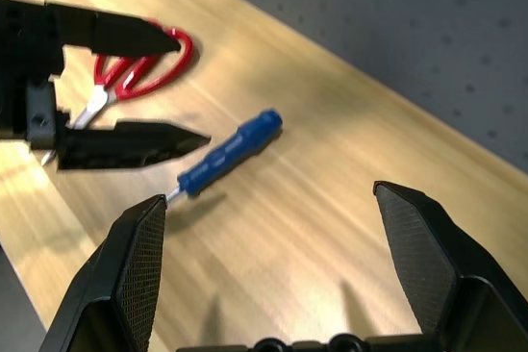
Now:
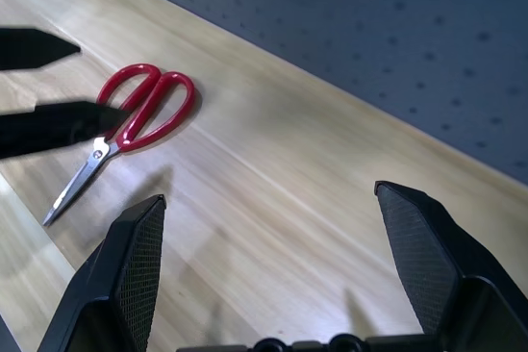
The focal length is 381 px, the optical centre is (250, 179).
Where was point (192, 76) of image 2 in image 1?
[191, 32]
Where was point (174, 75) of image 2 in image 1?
[173, 30]
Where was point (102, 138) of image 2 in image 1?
[101, 86]
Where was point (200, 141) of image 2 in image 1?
[193, 95]
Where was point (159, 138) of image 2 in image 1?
[155, 90]
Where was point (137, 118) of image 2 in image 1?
[135, 71]
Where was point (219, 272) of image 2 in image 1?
[199, 215]
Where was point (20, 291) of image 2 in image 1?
[17, 221]
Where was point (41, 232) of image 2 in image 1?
[40, 169]
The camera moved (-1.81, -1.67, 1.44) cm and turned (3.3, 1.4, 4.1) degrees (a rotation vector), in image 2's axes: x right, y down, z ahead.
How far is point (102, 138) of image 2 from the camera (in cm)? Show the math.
Match in image 1: (101, 86)
Lens distortion: small
Without the rotation = (101, 86) rotated by (-3.3, -1.4, -4.1) degrees = (86, 119)
Shift in y = 119 - 138 = -19 px
Pixels from centre = 119 - 179 = -60 px
Depth = (focal length * move down - pixels from centre * move ahead) / shift = (381 * (-1.67) - (-60) * 1.44) / (-19) = (-636.27 - (-86.4)) / (-19) = -549.87 / (-19) = 28.9 cm
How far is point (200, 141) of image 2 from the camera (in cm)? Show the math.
Match in image 1: (193, 95)
Lens distortion: small
Without the rotation = (193, 95) rotated by (-3.3, -1.4, -4.1) degrees = (179, 122)
Shift in x = 179 - 200 = -21 px
Pixels from centre = 179 - 250 = -71 px
Depth = (focal length * move right - pixels from centre * move ahead) / shift = (381 * (-1.81) - (-71) * 1.44) / (-21) = (-689.61 - (-102.24)) / (-21) = -587.37 / (-21) = 28.0 cm
